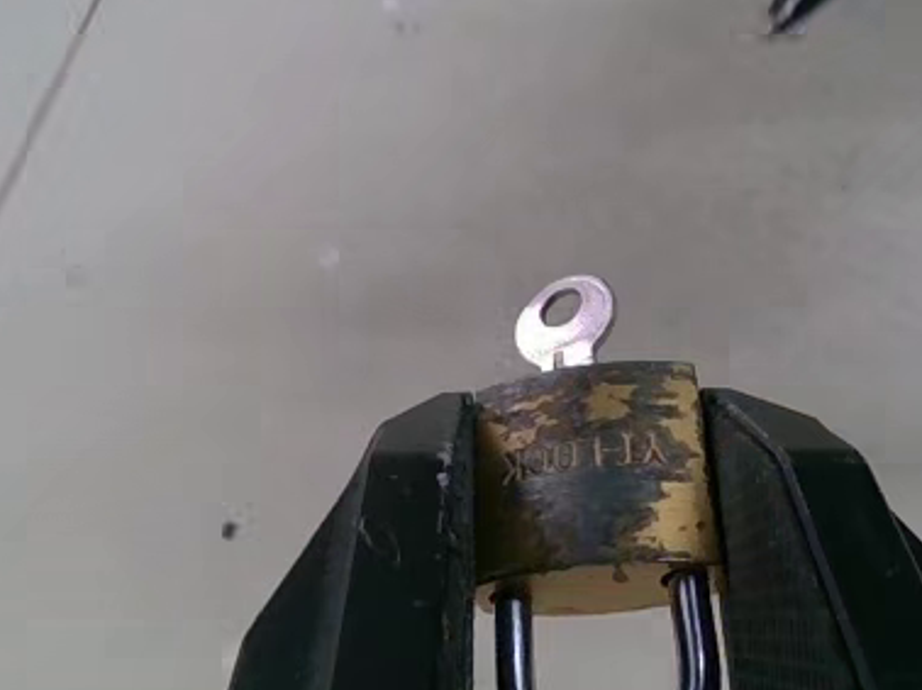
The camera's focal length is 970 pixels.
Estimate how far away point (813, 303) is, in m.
0.182
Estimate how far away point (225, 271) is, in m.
0.213
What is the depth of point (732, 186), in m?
0.200
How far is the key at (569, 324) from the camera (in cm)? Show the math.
Real size ≈ 1.1 cm
Edges: (515, 324), (611, 324)
Size in the image = 611 - 515 = 96 px
Distance = focal length · real size / size in the image = 970 · 1.1 / 96 = 11.1 cm
